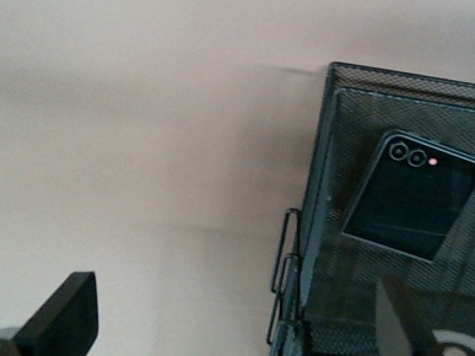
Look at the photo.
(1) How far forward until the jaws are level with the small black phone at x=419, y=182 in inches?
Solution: It's 6.0 inches.
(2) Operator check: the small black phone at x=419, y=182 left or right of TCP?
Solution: Right, no doubt.
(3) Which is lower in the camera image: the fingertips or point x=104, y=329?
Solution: Point x=104, y=329 is lower in the camera image.
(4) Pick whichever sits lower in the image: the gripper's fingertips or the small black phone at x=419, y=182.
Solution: In the image, the gripper's fingertips appear lower than the small black phone at x=419, y=182.
